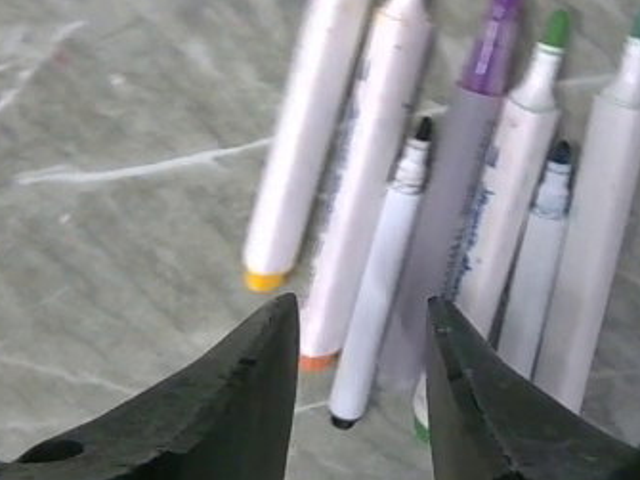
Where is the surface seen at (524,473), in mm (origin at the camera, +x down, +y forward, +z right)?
(20, 64, 18)

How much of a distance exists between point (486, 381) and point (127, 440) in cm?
4.5

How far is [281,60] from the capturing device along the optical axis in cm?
17.4

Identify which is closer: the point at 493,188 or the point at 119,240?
the point at 493,188

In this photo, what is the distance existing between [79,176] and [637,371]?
152mm

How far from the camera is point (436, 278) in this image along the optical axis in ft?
0.58

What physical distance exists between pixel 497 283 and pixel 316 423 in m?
0.07

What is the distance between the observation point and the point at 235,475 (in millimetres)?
101

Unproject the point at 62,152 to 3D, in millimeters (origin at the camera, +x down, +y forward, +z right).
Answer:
(-23, 200, -66)

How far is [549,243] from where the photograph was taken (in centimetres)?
16.6

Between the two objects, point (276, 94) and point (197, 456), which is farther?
point (276, 94)

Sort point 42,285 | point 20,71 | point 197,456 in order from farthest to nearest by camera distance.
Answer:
point 42,285
point 20,71
point 197,456

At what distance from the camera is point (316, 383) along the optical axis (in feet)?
0.69

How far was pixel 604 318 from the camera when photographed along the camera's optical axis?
7.05 inches

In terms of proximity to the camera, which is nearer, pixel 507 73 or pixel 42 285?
pixel 507 73

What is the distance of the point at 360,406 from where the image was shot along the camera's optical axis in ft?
0.66

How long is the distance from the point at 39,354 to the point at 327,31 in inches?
5.32

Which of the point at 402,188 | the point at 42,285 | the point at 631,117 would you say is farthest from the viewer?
the point at 42,285

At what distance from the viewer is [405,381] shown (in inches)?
7.76

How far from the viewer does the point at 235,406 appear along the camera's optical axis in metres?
0.10

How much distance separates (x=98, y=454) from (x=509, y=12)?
4.61 inches

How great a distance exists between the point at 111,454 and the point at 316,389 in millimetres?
137

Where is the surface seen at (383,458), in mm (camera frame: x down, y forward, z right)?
(62, 214, 18)
